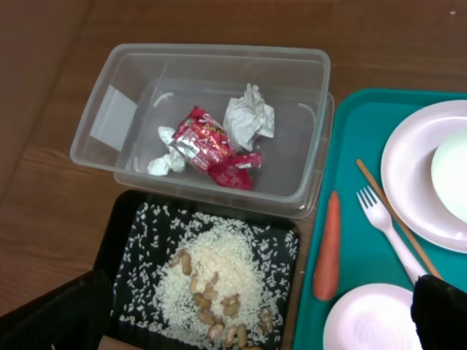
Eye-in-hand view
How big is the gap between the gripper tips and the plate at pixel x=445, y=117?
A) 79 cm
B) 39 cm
B)
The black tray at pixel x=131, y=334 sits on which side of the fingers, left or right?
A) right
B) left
B)
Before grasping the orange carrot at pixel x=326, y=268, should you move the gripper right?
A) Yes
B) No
A)
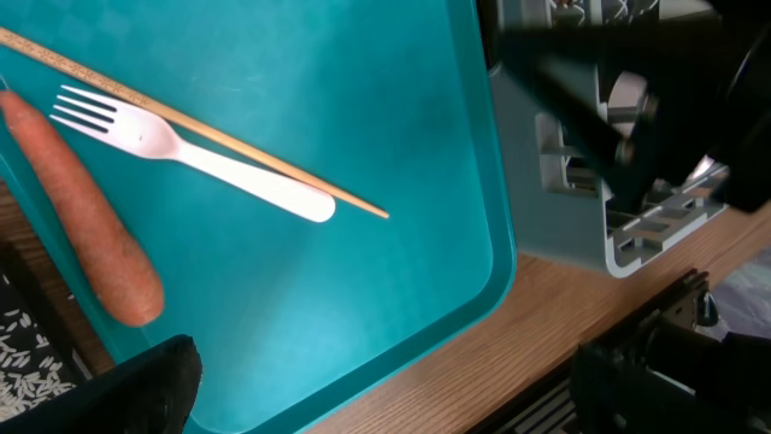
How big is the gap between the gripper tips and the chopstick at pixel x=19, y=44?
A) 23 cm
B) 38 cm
A)
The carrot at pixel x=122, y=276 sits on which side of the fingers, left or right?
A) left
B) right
A)
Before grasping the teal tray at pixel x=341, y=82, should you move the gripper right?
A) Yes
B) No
B)
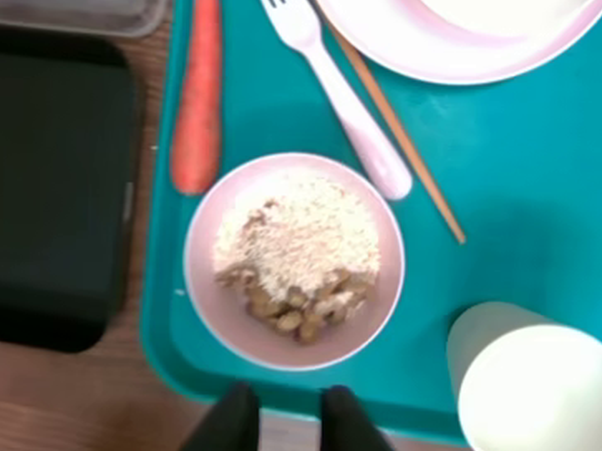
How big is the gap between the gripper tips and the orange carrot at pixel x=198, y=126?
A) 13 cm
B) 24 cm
B)
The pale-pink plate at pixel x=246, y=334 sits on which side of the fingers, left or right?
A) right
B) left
B)
